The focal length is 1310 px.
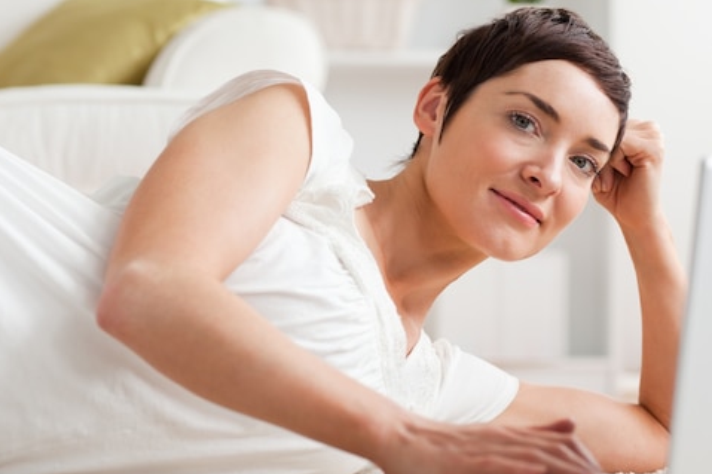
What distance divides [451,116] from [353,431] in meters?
0.55

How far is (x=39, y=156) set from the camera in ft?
7.83

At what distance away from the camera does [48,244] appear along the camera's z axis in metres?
1.27

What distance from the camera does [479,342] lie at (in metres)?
3.88

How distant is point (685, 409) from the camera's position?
833mm

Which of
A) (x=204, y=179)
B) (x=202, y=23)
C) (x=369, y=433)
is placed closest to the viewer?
(x=369, y=433)

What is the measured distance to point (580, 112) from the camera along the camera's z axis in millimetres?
1339

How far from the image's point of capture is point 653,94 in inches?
156

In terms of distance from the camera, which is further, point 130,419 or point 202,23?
point 202,23

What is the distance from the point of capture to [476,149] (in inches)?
53.2

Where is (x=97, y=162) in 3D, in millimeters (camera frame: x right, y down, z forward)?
(-466, -134, 2369)

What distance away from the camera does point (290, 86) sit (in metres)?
1.31

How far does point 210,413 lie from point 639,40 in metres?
2.93

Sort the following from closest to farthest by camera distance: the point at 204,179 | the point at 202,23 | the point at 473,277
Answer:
the point at 204,179 → the point at 202,23 → the point at 473,277

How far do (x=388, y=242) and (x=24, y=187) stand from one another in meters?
0.41

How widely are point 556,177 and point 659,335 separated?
40 centimetres

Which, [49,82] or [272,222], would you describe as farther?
[49,82]

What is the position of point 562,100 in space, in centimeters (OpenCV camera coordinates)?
(21, -14, 134)

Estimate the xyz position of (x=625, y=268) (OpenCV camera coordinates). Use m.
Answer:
(0.81, 0.09, 3.94)

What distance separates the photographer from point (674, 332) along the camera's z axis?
1629mm

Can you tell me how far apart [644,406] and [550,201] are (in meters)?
0.45

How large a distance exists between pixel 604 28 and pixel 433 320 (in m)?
1.10
